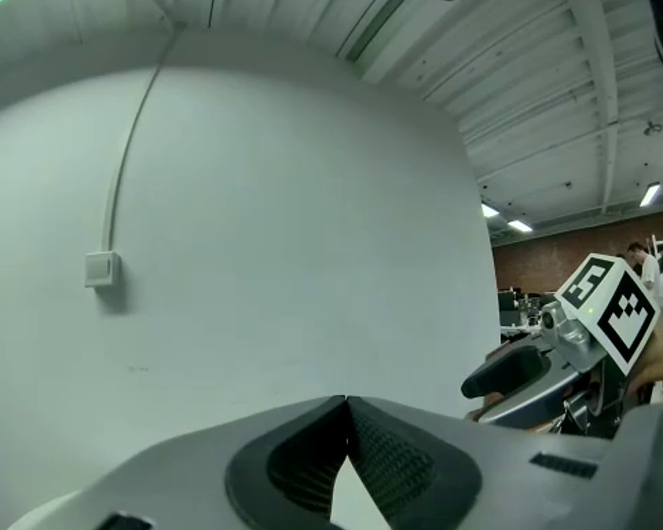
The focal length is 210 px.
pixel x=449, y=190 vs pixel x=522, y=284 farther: Pixel x=522, y=284
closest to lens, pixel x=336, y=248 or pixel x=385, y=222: Pixel x=336, y=248
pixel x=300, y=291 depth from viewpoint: 63.1 cm
